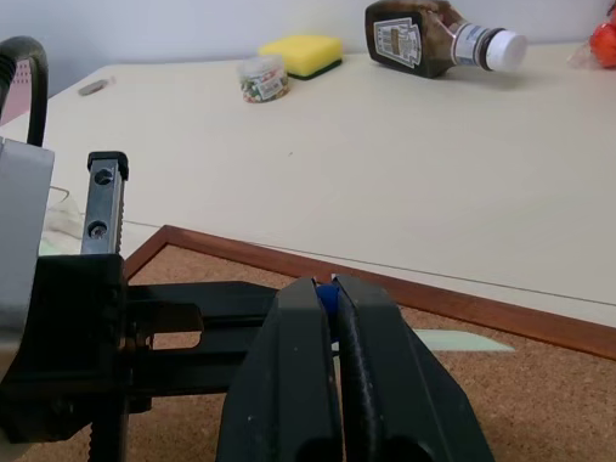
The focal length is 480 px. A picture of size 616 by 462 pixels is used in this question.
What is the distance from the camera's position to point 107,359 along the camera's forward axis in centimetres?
11.0

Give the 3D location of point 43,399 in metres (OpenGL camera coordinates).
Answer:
(-0.064, -0.041, -0.110)

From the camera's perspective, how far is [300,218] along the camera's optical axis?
363 millimetres

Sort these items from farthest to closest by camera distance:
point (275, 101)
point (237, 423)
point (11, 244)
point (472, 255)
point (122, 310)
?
point (275, 101)
point (472, 255)
point (122, 310)
point (11, 244)
point (237, 423)

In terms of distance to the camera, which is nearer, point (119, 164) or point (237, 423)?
point (237, 423)

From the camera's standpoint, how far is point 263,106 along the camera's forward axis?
56.2 cm

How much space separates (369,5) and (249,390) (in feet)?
1.858

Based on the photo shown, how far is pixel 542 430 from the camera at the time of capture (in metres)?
0.195

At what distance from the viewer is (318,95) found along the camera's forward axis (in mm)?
552

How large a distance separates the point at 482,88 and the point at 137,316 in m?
0.443

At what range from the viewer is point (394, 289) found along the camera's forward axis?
0.884ft

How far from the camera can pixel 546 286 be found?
0.269 m

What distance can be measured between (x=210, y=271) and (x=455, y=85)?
13.13 inches

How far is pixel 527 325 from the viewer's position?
0.236 m

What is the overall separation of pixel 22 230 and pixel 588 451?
0.679 ft

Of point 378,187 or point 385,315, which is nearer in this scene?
point 385,315

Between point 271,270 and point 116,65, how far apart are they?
0.703 metres

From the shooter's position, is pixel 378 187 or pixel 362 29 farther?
pixel 362 29

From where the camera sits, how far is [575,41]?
53.3cm

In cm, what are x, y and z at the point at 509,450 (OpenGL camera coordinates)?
(8.0, -8.7, -19.0)

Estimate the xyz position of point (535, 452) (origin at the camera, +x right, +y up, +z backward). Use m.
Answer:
(0.089, -0.087, -0.188)

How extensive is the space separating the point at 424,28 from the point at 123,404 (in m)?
0.479

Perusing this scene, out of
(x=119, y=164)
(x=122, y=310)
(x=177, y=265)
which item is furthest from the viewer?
(x=177, y=265)
